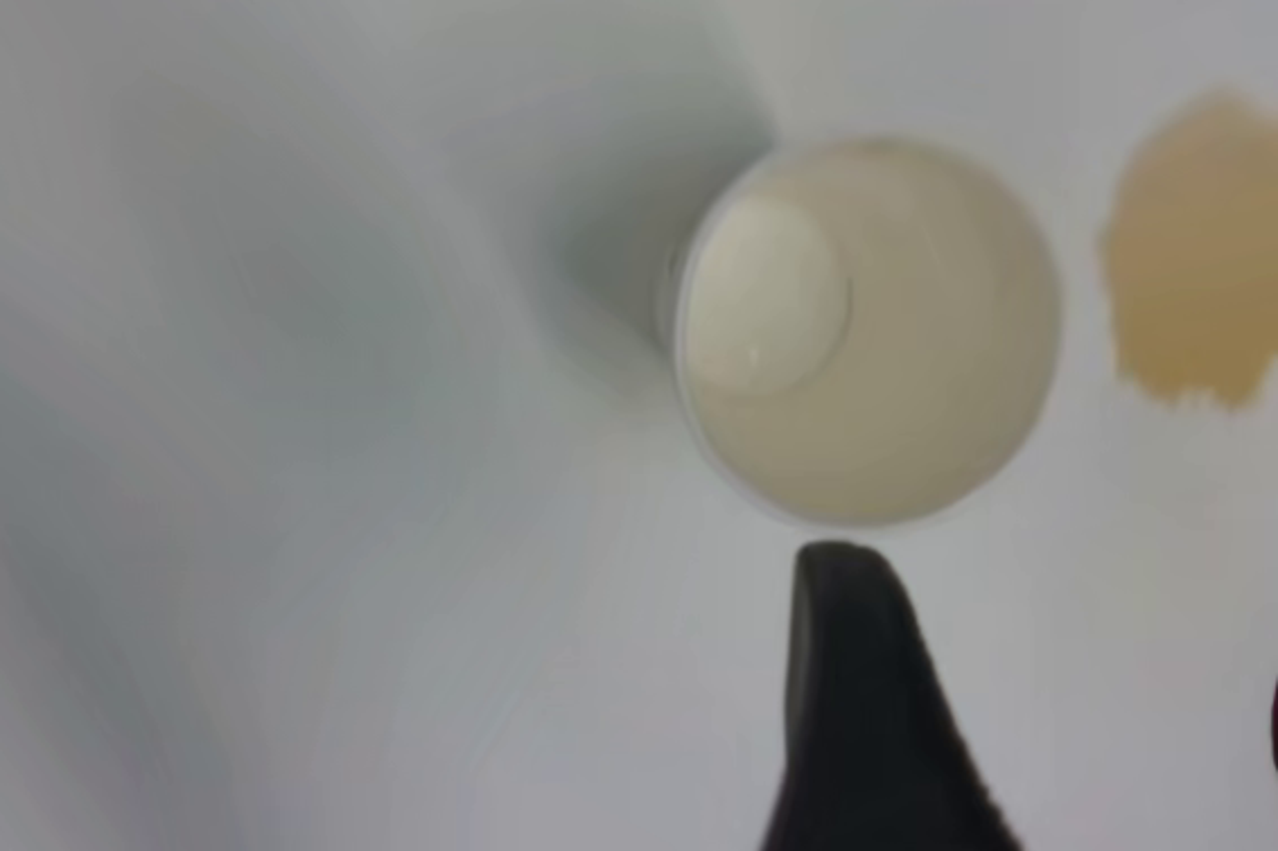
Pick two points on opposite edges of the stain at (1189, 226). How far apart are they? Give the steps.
Physical size ≈ 9.3 cm
Edges: (1189, 109), (1189, 396)
Apparent size = 396 - 109 = 287 px
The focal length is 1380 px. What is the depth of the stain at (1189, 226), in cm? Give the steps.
Depth = focal length * physical size / apparent size = 1380 * 9.3 / 287 = 44.7 cm
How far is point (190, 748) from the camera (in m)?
0.437
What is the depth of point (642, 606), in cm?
44.7
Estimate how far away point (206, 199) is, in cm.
41.6
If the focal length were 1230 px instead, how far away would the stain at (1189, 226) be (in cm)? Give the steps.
Depth = focal length * physical size / apparent size = 1230 * 9.3 / 287 = 39.9 cm
